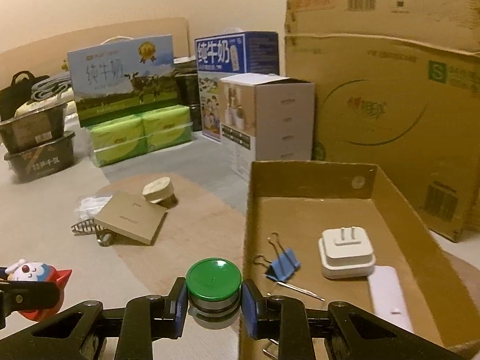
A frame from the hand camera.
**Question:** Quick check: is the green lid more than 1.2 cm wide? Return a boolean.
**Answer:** true

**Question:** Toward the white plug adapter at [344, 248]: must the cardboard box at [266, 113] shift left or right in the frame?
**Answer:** right

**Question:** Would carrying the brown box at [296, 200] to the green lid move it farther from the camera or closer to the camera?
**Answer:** closer

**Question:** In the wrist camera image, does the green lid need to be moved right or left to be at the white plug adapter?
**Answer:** right

